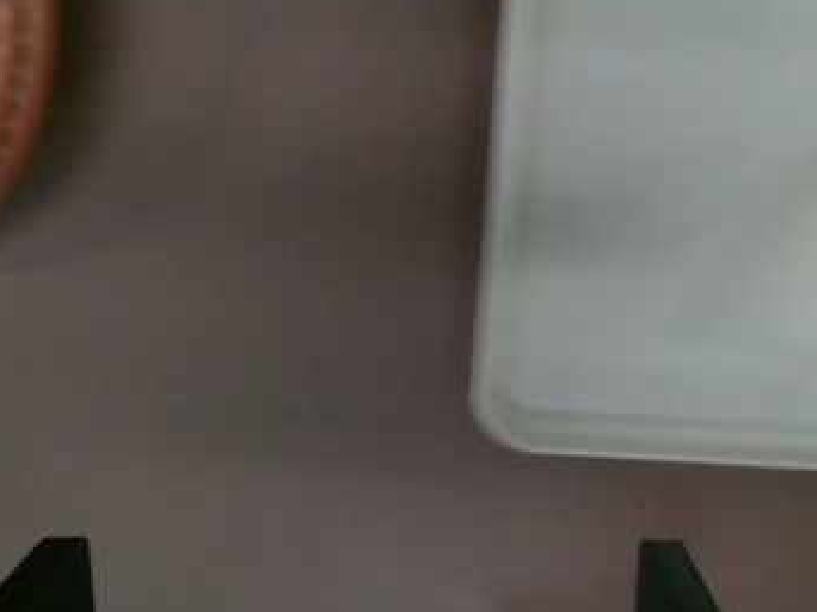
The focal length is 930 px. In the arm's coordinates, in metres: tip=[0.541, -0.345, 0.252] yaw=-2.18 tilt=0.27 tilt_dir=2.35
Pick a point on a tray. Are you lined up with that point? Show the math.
Tray: pixel (698, 120)
Spot straight below the gripper: (437, 131)
Offset right in the picture ≈ 0.107 m
Offset up in the picture ≈ 0.005 m
Picture right, in the arm's axes = (cos(yaw), sin(yaw)) = (cos(-2.18), sin(-2.18)) = (-0.572, -0.820)
Picture up, in the arm's axes = (-sin(yaw), cos(yaw)) = (0.820, -0.572)
Move = offset right · picture right + offset up · picture up = 0.107 · (-0.572, -0.820) + 0.005 · (0.820, -0.572) = (-0.057, -0.091) m
New position = tip + move = (0.541, -0.345) + (-0.057, -0.091) = (0.484, -0.436) m
Length of the move = √((-0.057)² + (-0.091)²) = 0.107 m
Lined up (within 0.02 m)? 0.107 ≥ 0.02, so no
